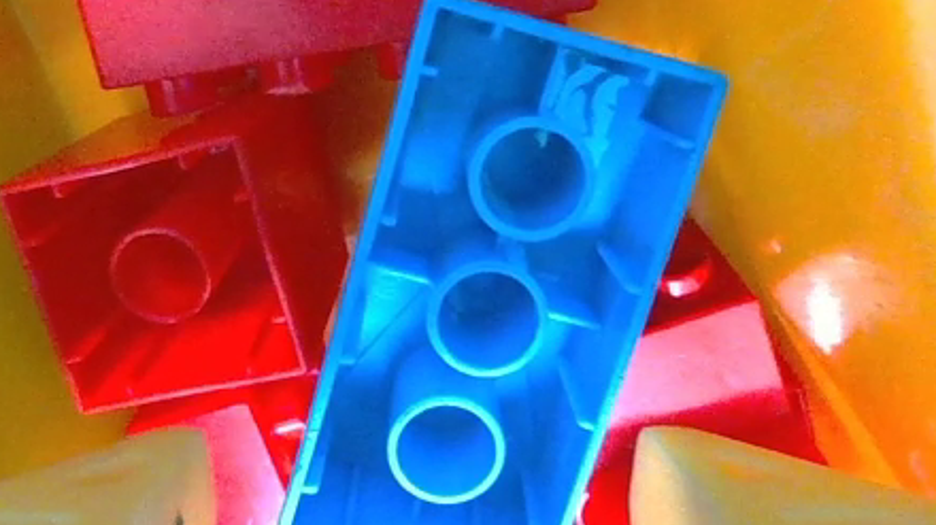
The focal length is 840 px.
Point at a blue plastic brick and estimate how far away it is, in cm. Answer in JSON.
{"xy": [545, 141], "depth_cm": 9.0}
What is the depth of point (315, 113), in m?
0.14
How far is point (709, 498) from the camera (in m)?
0.07
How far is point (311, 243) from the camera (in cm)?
12.0
